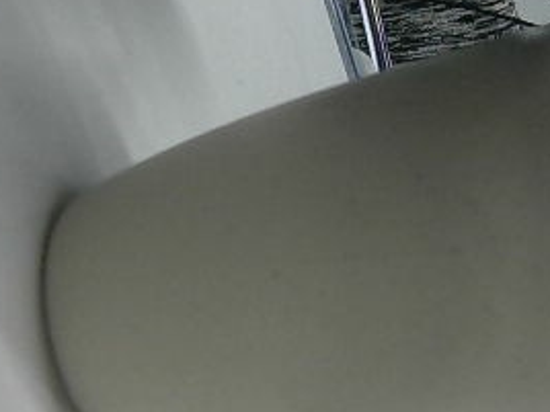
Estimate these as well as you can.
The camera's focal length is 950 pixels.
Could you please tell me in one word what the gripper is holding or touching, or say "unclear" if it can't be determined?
Unclear
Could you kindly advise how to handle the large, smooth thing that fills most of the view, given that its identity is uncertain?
Approach slowly and touch it gently.
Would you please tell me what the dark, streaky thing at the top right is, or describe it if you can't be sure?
I can't be sure what it is, but it looks like a bundle of thin black strands or bristles.
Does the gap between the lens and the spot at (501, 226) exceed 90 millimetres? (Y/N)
Y
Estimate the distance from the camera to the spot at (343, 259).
About 156 millimetres from the camera.
